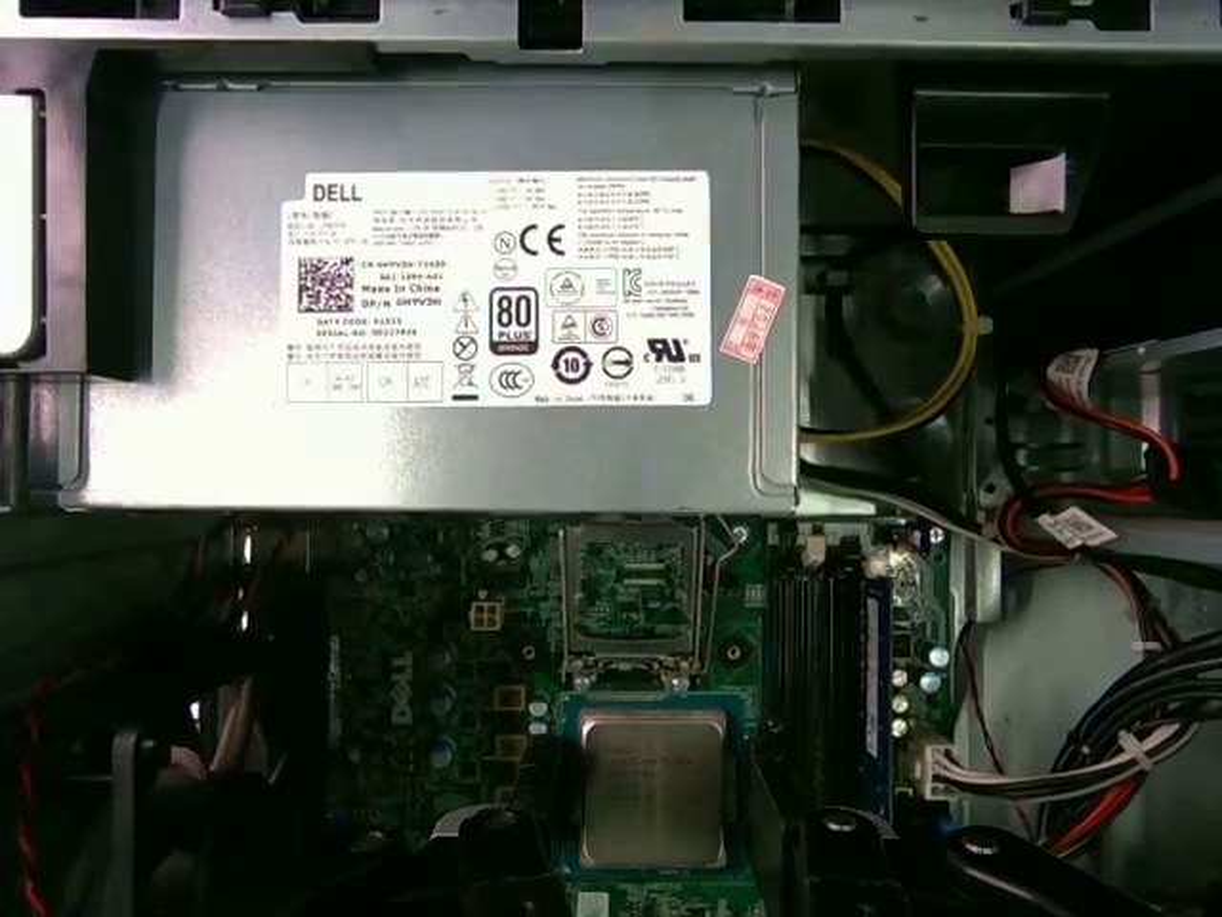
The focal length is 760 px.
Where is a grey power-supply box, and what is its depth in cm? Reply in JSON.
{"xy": [442, 287], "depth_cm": 13.6}
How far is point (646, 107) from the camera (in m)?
0.136
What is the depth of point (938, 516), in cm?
26.8
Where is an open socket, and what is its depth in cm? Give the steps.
Pixel: (631, 591)
Opposite edges: (563, 587), (699, 593)
Span in pixels = √((699 − 563)² + (593 − 587)²) = 136 px
Real span ≈ 4.9 cm
Distance = focal length × real span / span in pixels = 760 × 4.9 / 136 = 27.4 cm
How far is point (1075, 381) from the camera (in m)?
0.220
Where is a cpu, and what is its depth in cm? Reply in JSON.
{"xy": [653, 788], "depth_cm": 15.0}
